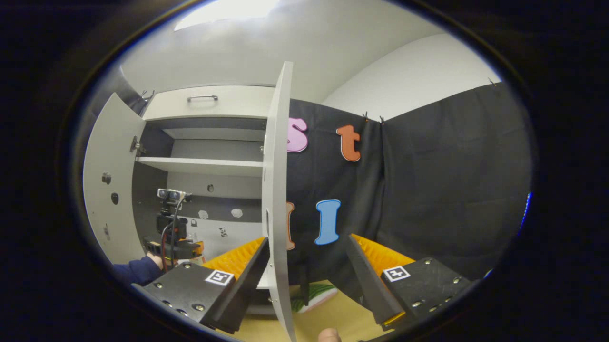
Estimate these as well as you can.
Depth reading at the surface at x=320, y=248?
Answer:
31.7 in
Depth reading at the surface at x=338, y=248?
Answer:
32.5 in
Depth reading at the surface at x=316, y=148?
Answer:
32.9 in
Depth reading at the surface at x=350, y=171?
Answer:
34.6 in
Depth reading at the surface at x=302, y=134?
Answer:
31.6 in
Depth reading at the surface at x=232, y=73?
Answer:
47.3 in
Please tell me the depth of the surface at x=212, y=233 as seen from the camera.
Answer:
20.2 in
Measure the straight-line distance from the surface at x=350, y=171 to the surface at x=320, y=248.
Answer:
22.0 in
